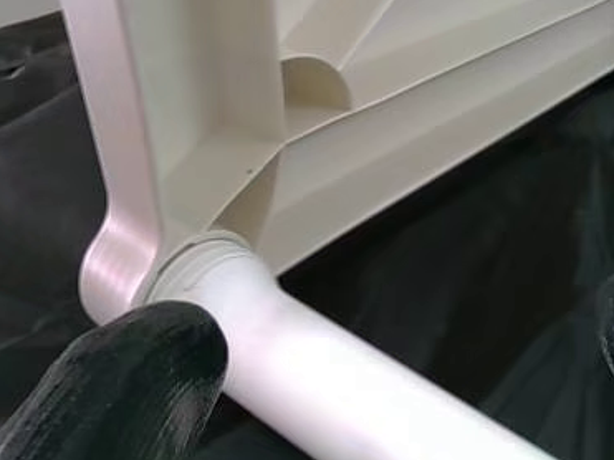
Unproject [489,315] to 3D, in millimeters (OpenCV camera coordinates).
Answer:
(77, 36, 277)

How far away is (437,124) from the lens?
1.096ft

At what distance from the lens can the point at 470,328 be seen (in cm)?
27.2

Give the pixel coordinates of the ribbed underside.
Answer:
(454, 43)

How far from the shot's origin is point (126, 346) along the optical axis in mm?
80

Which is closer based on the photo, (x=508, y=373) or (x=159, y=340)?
(x=159, y=340)

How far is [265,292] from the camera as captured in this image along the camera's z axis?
218mm

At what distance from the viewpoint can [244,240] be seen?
23.5cm

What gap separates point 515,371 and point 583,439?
39mm

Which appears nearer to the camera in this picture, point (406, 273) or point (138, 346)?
point (138, 346)

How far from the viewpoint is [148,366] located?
0.256ft

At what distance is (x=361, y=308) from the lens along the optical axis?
0.281m

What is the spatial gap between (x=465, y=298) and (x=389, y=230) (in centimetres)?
5.5

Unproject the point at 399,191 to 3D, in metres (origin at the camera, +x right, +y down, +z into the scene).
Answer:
(0.043, -0.018, 0.311)

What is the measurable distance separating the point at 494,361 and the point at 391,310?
48 mm

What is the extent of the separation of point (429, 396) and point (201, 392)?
0.370ft

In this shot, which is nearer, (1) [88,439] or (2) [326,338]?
(1) [88,439]

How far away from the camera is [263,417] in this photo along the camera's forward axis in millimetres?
211
